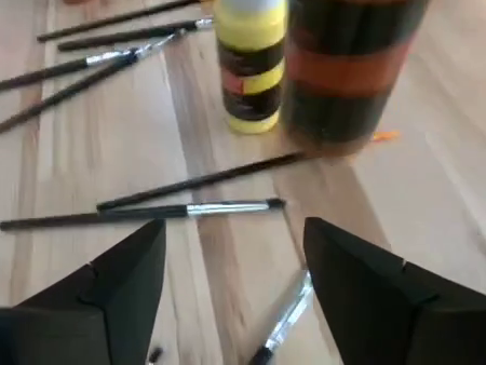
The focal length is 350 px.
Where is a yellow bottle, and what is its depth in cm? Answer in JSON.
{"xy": [250, 10], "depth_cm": 13.7}
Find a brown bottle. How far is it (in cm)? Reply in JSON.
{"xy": [355, 13], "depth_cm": 11.7}
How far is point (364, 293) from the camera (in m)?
0.073
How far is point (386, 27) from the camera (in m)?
0.120
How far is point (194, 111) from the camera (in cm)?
21.8
